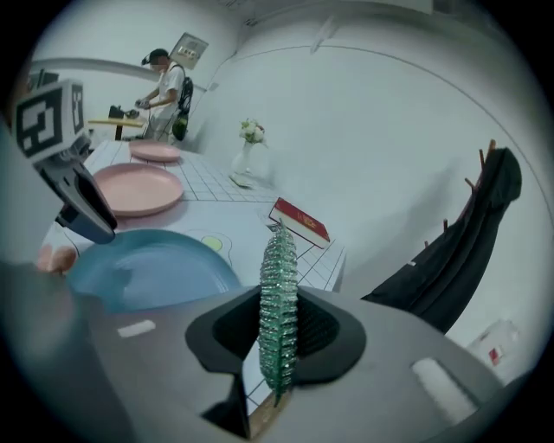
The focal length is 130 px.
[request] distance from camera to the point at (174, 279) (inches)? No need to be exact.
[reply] 6 inches
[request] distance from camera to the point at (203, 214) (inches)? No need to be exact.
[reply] 13 inches
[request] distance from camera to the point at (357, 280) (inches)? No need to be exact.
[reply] 27 inches
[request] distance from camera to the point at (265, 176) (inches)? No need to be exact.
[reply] 40 inches
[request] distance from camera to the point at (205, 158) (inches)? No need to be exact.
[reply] 27 inches
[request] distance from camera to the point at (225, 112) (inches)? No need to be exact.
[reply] 50 inches
